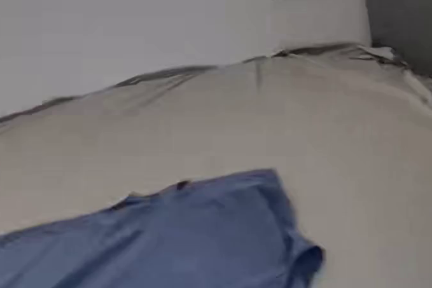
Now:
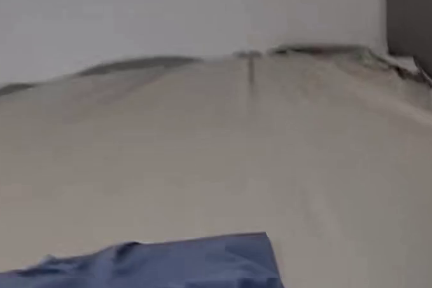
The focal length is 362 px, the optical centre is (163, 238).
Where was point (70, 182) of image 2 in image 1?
[133, 157]
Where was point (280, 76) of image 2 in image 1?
[281, 71]
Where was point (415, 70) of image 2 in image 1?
[392, 57]
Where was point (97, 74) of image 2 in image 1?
[130, 84]
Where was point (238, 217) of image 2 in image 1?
[258, 164]
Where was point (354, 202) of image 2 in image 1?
[337, 149]
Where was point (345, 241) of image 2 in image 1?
[330, 170]
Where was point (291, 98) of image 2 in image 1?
[291, 88]
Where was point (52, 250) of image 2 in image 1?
[131, 196]
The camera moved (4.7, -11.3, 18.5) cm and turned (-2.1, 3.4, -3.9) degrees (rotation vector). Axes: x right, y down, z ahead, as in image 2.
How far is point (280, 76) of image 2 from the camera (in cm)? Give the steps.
In image 1: (281, 71)
Lens distortion: too large to triangulate
Estimated depth: about 76.5 cm
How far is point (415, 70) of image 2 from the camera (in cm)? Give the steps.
In image 1: (392, 57)
Lens distortion: too large to triangulate
Estimated depth: about 68.7 cm
